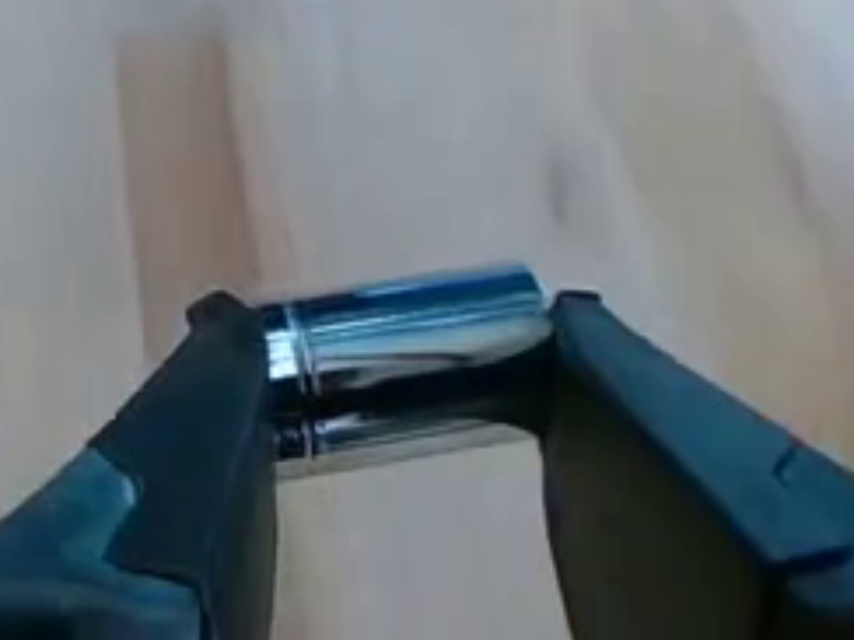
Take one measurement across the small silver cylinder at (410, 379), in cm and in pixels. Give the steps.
Actual span ≈ 1.5 cm
Edge pixels: (393, 285), (424, 454)
Apparent span = √((424 - 393)² + (454 - 285)²) = 172 px
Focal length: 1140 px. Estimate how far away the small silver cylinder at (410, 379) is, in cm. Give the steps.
Distance = focal length · actual span / apparent span = 1140 · 1.5 / 172 = 9.9 cm
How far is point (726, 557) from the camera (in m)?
0.063
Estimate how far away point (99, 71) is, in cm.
31.1
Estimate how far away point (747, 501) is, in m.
0.066
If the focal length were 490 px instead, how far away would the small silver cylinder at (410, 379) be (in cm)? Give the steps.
Distance = focal length · actual span / apparent span = 490 · 1.5 / 172 = 4.3 cm
